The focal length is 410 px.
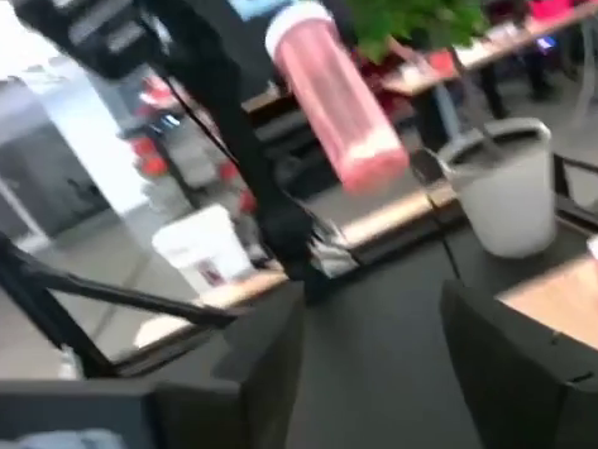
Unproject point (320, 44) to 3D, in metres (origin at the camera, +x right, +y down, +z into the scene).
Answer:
(0.008, -0.067, 0.152)

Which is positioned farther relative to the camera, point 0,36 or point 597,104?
point 0,36

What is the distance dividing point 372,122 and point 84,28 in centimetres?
14.3

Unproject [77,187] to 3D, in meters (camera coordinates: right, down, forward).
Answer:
(-2.532, -0.422, 4.900)

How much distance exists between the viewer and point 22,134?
4.633 metres

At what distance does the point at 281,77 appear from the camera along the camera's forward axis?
16.2 cm

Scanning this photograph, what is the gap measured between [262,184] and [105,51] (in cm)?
38.0

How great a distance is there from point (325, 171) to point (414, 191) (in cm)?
99.6

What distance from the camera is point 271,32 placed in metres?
0.157

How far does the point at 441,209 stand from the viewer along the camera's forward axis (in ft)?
2.173

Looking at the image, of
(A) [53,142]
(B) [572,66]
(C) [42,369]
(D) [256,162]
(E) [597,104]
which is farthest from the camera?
(A) [53,142]

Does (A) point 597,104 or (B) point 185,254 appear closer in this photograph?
(B) point 185,254

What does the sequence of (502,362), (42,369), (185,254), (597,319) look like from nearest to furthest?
(502,362), (597,319), (185,254), (42,369)

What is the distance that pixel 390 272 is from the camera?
23.53 inches

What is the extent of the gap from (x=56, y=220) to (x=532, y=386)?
564.7cm

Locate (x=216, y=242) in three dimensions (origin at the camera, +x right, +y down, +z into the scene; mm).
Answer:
(-465, 102, 2396)

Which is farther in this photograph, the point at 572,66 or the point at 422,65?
the point at 572,66

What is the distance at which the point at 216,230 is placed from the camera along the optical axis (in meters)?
2.393

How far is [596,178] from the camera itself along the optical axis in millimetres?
1979

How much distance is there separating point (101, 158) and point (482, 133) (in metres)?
5.004

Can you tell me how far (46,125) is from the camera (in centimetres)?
465.3

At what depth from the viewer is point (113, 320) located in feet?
10.378

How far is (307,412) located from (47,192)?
5.286 meters
